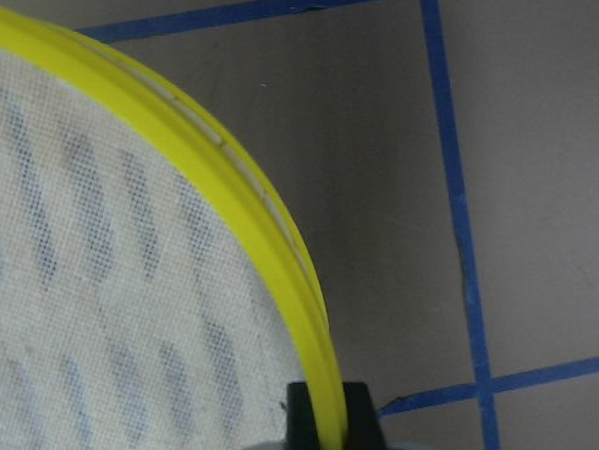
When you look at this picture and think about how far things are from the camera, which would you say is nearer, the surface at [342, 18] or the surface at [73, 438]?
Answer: the surface at [73, 438]
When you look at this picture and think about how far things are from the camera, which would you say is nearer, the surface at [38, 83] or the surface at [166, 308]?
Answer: the surface at [38, 83]
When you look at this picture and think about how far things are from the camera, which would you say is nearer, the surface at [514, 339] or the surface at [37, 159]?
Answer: the surface at [37, 159]
